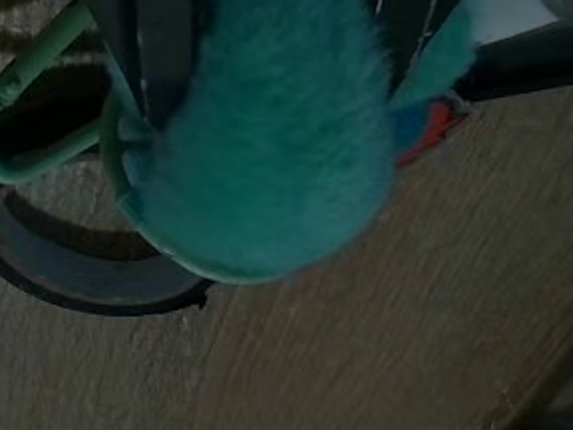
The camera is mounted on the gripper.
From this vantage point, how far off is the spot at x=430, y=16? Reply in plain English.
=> The camera sees the spot at x=430, y=16 at a depth of 8.1 cm.
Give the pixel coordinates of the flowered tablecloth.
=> I don't see any flowered tablecloth in this image.
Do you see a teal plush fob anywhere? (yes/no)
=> Yes.
